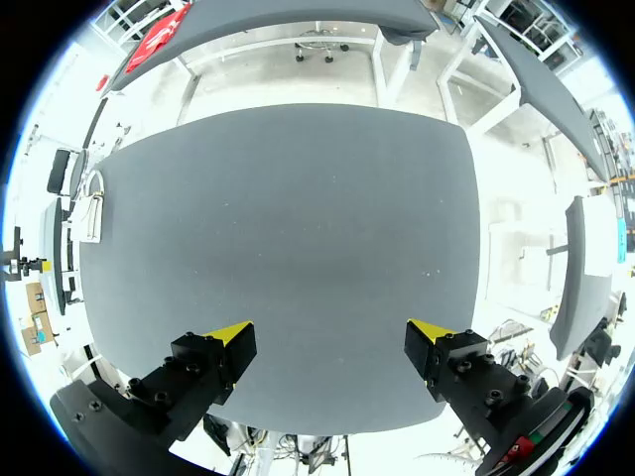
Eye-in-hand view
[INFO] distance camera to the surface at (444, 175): 33 cm.
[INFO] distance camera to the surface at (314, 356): 33 cm.
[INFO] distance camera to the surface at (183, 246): 33 cm.
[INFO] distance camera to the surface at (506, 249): 106 cm.
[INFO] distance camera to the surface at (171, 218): 33 cm.
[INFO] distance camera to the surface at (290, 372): 33 cm.
